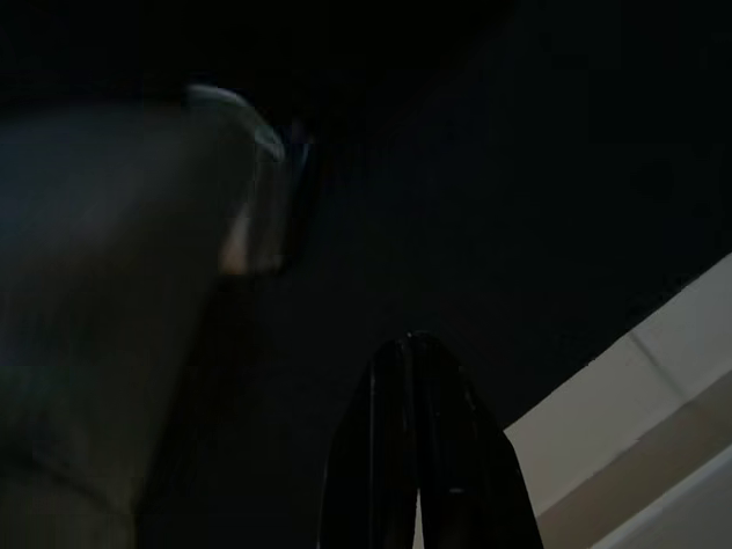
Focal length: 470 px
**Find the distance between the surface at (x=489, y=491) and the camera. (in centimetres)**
6.5

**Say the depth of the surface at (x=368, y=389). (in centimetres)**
8.4

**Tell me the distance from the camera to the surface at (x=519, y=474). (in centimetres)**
7.2

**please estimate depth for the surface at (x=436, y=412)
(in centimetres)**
7.6

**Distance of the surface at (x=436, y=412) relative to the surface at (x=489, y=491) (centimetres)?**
1.5

